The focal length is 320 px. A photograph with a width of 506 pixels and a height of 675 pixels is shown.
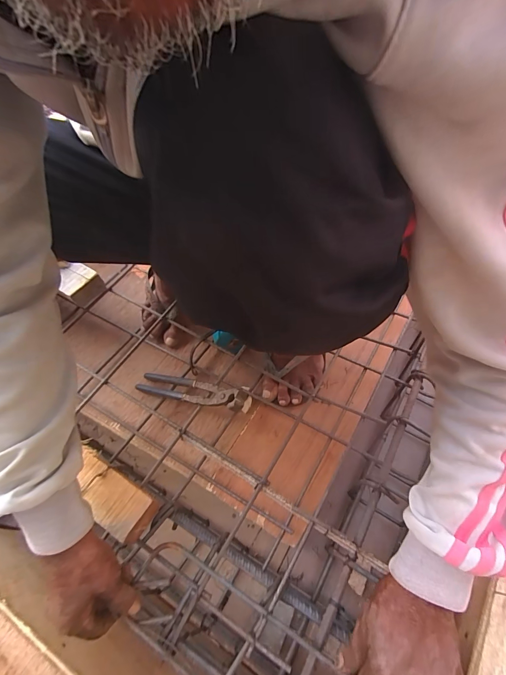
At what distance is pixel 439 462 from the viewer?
0.273 metres

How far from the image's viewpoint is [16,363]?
282 millimetres

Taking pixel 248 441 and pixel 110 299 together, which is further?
pixel 110 299

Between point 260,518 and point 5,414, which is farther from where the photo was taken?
point 260,518

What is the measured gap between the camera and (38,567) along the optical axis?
43.0 centimetres

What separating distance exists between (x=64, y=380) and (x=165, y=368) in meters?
0.306

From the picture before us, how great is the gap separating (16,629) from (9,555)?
128 mm

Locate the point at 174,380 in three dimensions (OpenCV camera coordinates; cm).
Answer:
(-13.1, 8.3, 55.2)

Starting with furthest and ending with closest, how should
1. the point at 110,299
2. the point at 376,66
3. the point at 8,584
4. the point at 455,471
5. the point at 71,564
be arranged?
1. the point at 110,299
2. the point at 8,584
3. the point at 71,564
4. the point at 455,471
5. the point at 376,66

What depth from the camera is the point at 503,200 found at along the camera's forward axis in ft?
0.582

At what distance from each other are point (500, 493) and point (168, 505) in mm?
393

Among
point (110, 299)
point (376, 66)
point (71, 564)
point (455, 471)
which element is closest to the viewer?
point (376, 66)

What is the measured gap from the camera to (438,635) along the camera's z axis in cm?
24.2

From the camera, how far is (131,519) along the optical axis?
1.206ft

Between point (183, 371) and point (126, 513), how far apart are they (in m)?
0.291

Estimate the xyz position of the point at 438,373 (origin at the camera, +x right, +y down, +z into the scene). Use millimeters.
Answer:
(192, 41, 307)

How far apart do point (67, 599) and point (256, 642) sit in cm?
20.0

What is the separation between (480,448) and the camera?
0.249m

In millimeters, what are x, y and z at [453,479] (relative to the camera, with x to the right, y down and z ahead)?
(182, 131, 257)

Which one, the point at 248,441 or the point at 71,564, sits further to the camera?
the point at 248,441

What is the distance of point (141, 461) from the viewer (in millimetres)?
727

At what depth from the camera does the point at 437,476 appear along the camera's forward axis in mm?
274

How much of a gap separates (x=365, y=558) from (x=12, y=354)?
43.2 centimetres
